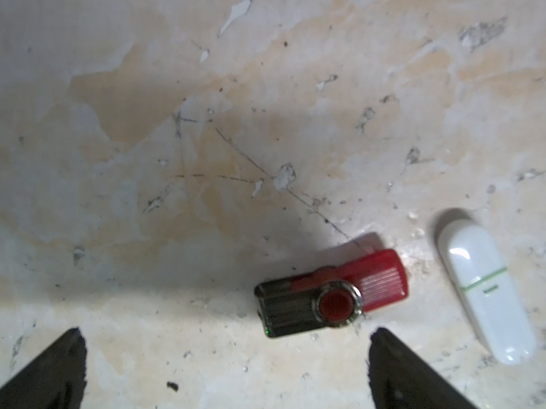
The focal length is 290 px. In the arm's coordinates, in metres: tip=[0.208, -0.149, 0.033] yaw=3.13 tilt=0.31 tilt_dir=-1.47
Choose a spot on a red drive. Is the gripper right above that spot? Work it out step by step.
Red drive: at (319, 299)
Spot straight below the gripper: (238, 298)
Gap right in the picture ≈ 0.030 m
Gap up in the picture ≈ 0.007 m
Picture right, in the arm's axes = (cos(yaw), sin(yaw)) = (cos(3.13), sin(3.13)) = (-1.000, 0.012)
Picture up, in the arm's axes = (-sin(yaw), cos(yaw)) = (-0.012, -1.000)
Move = gap right × picture right + gap up × picture up = 0.030 × (-1.000, 0.012) + 0.007 × (-0.012, -1.000) = (-0.030, -0.007) m
New position = tip + move = (0.208, -0.149) + (-0.030, -0.007) = (0.178, -0.156) m
Length of the move = √((-0.030)² + (-0.007)²) = 0.031 m
Lined up (within 0.02 m)? 0.031 ≥ 0.02, so no
